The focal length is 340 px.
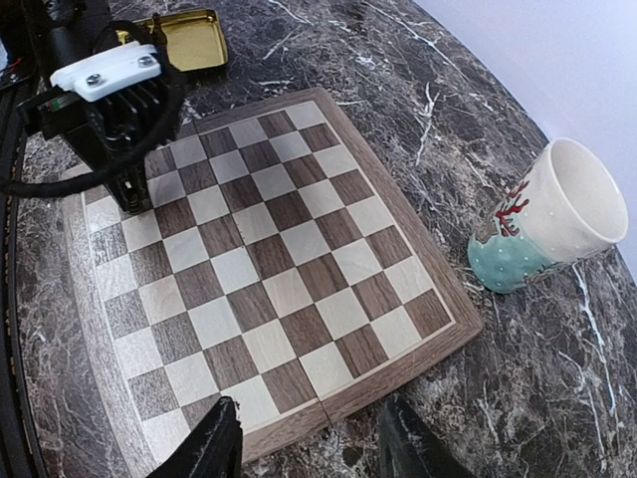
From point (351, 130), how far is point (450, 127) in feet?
0.527

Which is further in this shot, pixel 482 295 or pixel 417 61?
pixel 417 61

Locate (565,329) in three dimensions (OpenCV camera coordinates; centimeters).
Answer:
(27.7, 9.6, 28.8)

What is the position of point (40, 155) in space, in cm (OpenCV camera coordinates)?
(-30.5, -9.5, 29.6)

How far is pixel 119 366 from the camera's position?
0.665ft

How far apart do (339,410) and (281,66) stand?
394mm

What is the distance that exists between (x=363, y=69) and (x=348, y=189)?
0.773 feet

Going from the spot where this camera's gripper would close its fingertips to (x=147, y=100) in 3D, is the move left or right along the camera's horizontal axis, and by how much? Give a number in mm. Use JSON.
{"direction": "left", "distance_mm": 66}

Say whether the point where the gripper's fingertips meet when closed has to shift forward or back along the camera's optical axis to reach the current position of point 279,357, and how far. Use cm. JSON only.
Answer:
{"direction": "forward", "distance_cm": 12.9}

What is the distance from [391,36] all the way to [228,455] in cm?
58.2

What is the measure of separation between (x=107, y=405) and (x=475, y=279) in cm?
32.7

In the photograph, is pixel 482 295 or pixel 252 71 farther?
pixel 252 71

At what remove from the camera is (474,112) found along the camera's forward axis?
418 mm

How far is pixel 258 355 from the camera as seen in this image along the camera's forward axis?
221 millimetres

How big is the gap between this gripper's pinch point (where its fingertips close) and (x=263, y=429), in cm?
13.1

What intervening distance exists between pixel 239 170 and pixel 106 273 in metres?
0.140

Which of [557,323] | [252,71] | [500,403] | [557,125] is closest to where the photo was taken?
[500,403]

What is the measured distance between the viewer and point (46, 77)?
147 millimetres

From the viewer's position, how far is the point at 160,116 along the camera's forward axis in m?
0.124

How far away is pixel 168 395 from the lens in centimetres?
20.0

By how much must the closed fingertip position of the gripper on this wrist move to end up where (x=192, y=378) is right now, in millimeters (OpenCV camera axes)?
(-79, 41, 114)

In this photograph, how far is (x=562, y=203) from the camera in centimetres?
18.2

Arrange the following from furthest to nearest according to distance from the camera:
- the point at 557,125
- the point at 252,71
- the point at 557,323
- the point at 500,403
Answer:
1. the point at 557,125
2. the point at 252,71
3. the point at 557,323
4. the point at 500,403

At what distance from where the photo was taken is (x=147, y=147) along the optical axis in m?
0.121

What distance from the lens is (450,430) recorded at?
0.769 feet

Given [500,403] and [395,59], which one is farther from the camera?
[395,59]

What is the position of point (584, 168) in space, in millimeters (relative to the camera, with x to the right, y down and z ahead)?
(228, -59, 215)
